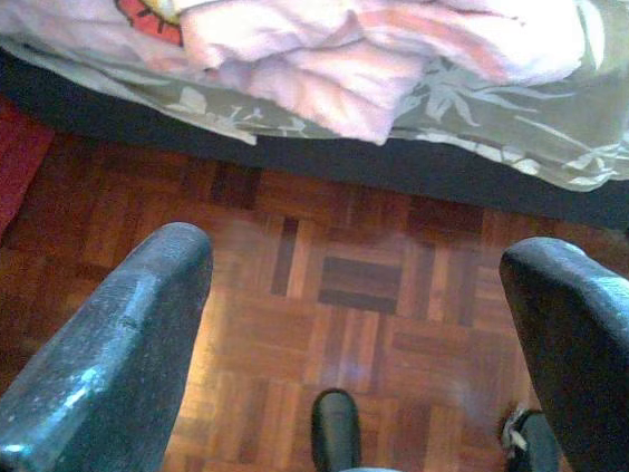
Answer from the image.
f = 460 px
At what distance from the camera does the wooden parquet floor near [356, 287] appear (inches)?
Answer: Approximately 28.7 inches
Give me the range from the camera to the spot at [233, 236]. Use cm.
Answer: Approximately 74.0 centimeters
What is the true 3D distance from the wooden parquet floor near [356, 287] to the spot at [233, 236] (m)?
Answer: Approximately 0.219 meters
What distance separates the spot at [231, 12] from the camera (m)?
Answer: Approximately 0.313 meters
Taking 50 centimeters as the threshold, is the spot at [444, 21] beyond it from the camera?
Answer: No
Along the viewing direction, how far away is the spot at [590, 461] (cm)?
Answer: Approximately 7.0 centimeters
